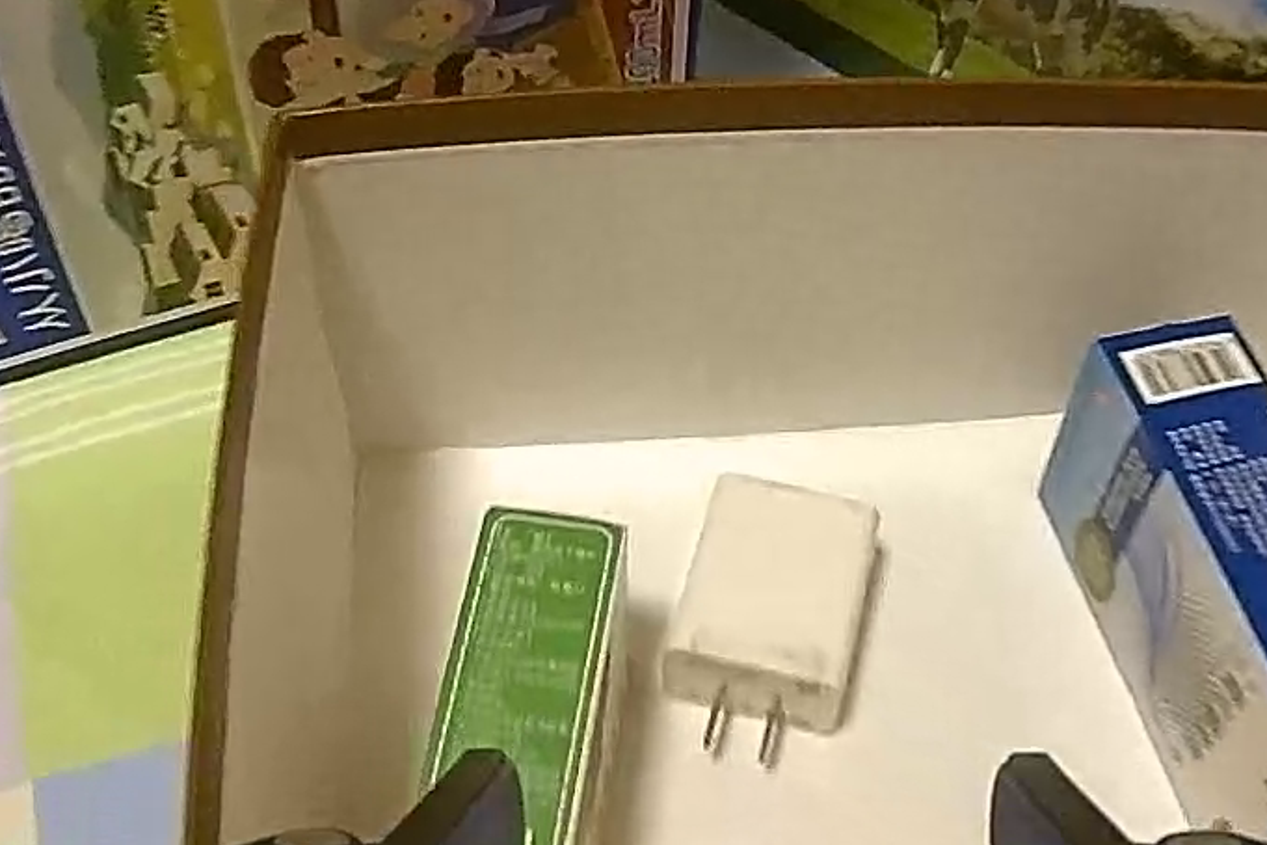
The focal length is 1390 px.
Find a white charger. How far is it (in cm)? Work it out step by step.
Position in the image: (767, 624)
Edge pixels: (747, 712), (796, 486)
Apparent span = √((796 − 747)² + (712 − 486)²) = 231 px
True span ≈ 5.5 cm
Depth = focal length × true span ÷ apparent span = 1390 × 5.5 ÷ 231 = 33.1 cm
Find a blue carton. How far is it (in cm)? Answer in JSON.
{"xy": [1253, 624], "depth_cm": 27.2}
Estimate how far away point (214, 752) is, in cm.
19.2
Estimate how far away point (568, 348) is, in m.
0.34
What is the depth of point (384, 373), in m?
0.33
